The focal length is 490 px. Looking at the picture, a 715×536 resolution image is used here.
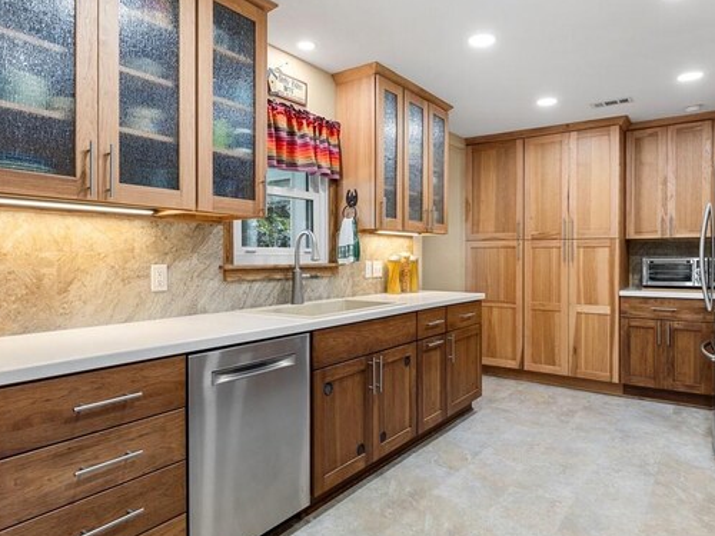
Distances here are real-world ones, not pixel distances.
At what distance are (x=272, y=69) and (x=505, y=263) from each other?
302cm

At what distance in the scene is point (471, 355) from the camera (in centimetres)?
356

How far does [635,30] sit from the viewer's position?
259 cm

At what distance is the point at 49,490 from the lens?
1.38 m

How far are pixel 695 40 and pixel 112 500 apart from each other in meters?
3.54

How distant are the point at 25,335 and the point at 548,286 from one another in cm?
408

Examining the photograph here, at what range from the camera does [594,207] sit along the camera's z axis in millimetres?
4326

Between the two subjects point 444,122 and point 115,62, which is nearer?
point 115,62

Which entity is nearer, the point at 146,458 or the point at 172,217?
the point at 146,458

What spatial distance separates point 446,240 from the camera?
5105 mm

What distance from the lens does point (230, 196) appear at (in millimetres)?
2217

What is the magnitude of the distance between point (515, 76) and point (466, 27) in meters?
0.86

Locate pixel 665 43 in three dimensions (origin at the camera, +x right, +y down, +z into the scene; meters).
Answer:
(1.79, -1.30, 2.74)

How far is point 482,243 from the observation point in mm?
4972

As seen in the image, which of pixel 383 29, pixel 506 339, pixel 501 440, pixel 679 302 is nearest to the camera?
pixel 383 29

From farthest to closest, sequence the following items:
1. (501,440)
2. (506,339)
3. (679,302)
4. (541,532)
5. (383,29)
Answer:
(506,339) > (679,302) > (501,440) > (383,29) > (541,532)

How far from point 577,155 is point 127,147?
154 inches

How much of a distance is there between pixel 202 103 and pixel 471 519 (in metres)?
2.18

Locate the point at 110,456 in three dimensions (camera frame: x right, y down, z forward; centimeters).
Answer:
(-74, 57, 151)

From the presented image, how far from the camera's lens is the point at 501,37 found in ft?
8.93

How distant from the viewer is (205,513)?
1770 mm

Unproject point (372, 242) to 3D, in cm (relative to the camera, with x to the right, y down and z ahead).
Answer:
(12, -19, 366)

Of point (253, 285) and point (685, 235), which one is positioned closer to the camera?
point (253, 285)
